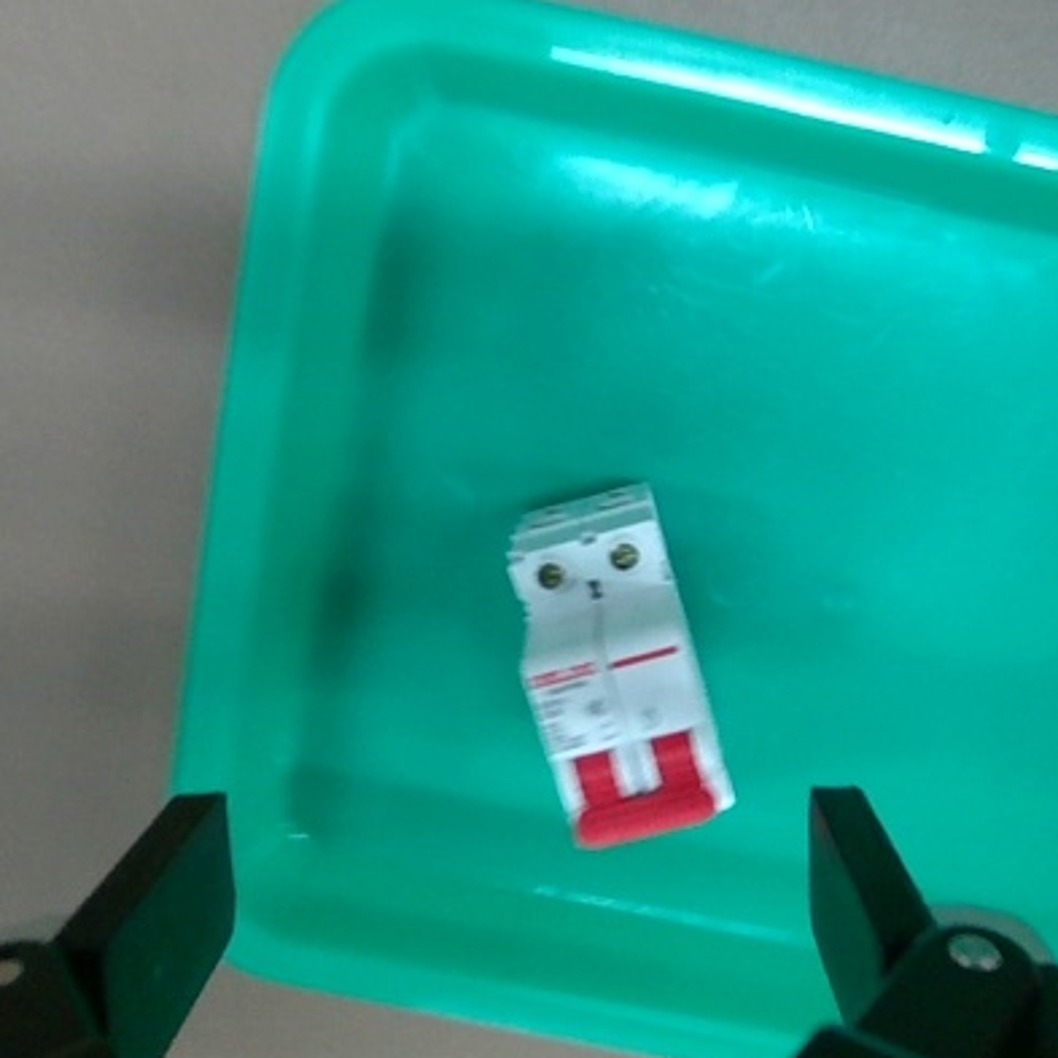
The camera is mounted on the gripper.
What is the real-world size of the breaker at its longest?
(1) 2.1cm
(2) 8.3cm
(3) 4.2cm
2
Tell me if the breaker would slide into a 2cm opening without touching the sides.
(1) Yes
(2) No
2
How far off is the breaker from whoever took this picture?
(1) 12.9cm
(2) 22.5cm
(3) 39.1cm
2
